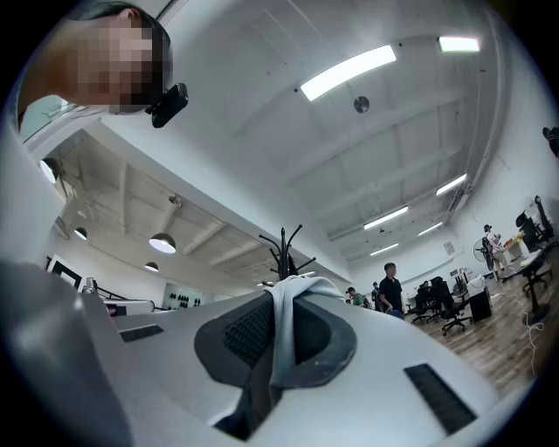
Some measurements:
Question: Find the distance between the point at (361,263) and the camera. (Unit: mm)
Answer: 5287 millimetres.

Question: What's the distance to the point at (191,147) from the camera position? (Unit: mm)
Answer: 1164 millimetres.

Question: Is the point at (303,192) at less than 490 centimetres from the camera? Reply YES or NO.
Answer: YES.

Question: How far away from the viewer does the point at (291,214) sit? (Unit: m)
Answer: 2.588 metres.

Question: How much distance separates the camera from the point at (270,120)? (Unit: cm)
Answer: 186.9 centimetres.

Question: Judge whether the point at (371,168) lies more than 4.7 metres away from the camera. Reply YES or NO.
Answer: NO.

